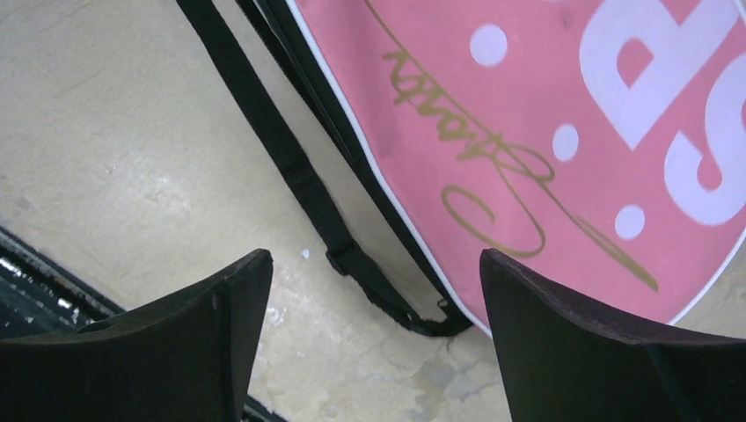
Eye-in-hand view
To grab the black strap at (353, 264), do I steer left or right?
left

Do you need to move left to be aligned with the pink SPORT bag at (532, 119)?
no

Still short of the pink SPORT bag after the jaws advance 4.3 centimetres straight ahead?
yes

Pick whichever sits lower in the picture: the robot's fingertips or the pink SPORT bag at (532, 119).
the robot's fingertips

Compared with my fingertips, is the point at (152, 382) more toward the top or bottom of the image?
bottom

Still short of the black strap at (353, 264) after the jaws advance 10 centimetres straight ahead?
no

